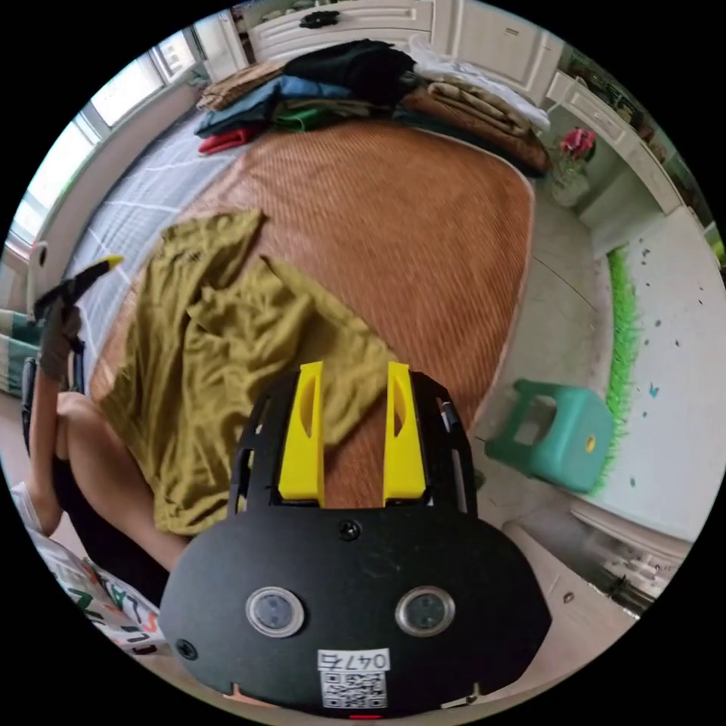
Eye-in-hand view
the point at (346, 280) depth estimate: 260 mm.
the point at (478, 451) observed depth: 767 mm.
the point at (466, 270)-to-point at (543, 459) depth gap: 206 mm.
the point at (196, 226) depth (from camera): 294 mm.
the point at (370, 410) z-depth: 232 mm.
